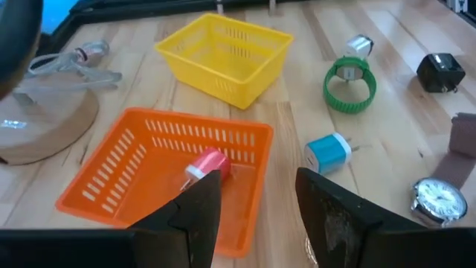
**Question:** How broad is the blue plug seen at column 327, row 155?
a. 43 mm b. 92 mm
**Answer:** a.

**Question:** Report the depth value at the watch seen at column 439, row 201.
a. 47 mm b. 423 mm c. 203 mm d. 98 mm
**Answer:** c.

